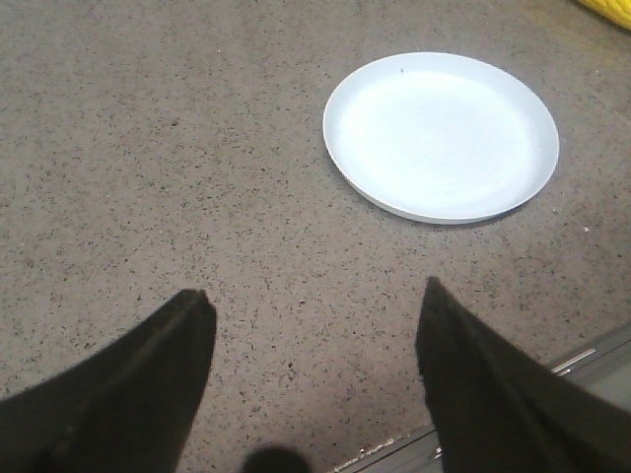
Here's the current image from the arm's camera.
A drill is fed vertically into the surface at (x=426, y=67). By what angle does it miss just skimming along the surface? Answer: approx. 56 deg
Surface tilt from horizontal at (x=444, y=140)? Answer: approx. 1 deg
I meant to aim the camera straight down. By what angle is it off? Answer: approx. 32 deg
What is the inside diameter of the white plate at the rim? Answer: approx. 18 cm
